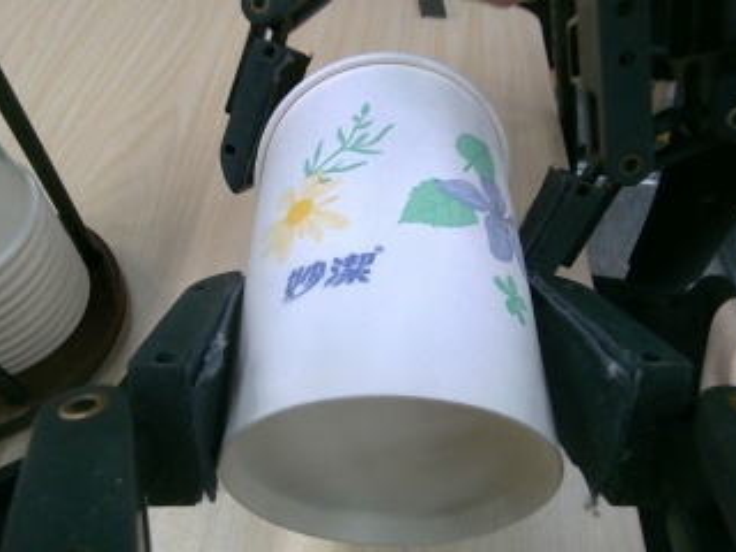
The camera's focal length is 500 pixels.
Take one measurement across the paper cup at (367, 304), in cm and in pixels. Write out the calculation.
Physical size ≈ 4.6 cm
Opposite edges: (243, 326), (524, 277)
Size in the image = sqrt((524 - 243)^2 + (326 - 277)^2) = 285 px
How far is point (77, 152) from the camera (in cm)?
27.7
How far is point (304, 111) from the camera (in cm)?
9.6
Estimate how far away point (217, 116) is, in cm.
30.5
